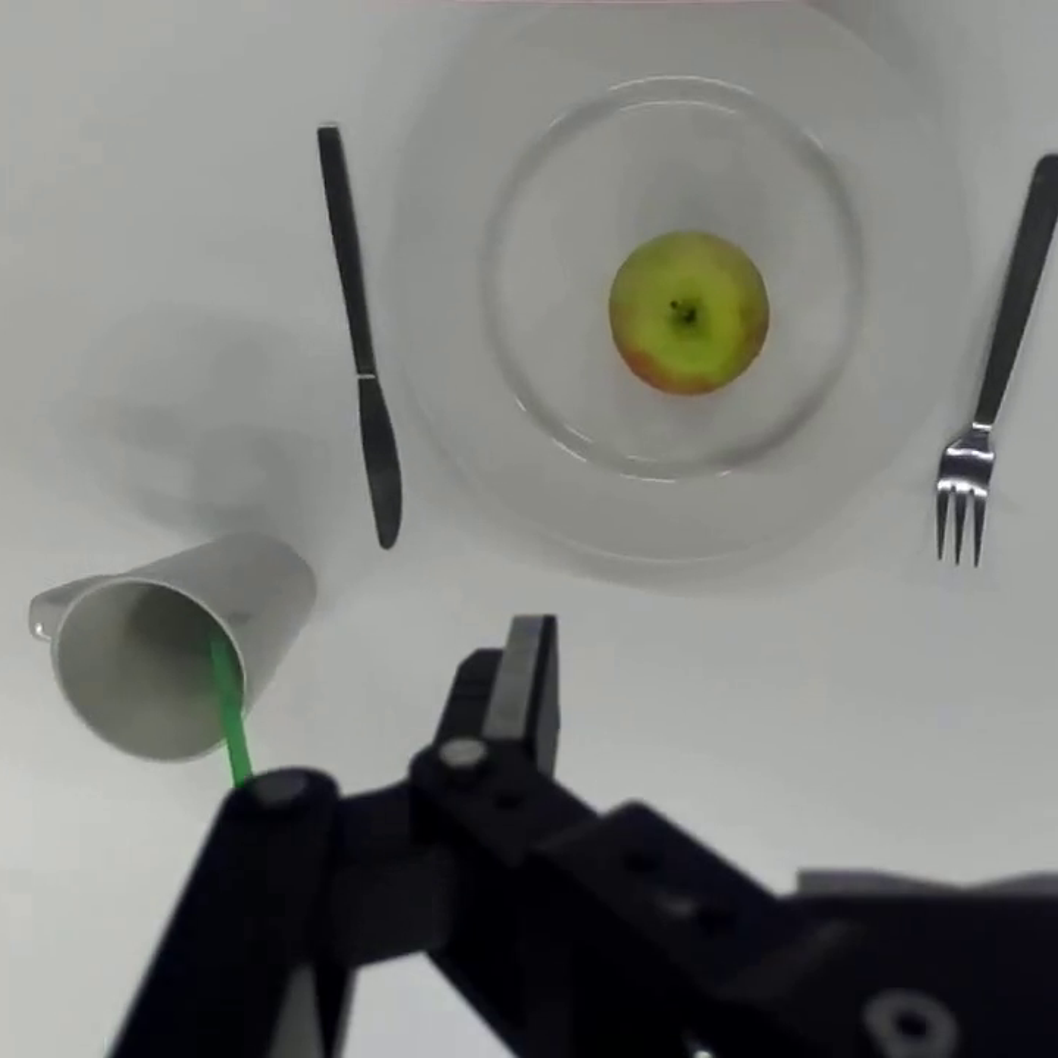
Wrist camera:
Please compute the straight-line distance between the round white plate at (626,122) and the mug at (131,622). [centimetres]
32.6
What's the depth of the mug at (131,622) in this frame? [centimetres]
47.7
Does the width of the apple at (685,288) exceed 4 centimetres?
Yes
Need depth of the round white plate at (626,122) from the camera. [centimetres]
44.3
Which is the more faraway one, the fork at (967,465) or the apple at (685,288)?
fork
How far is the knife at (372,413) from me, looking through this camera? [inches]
19.7
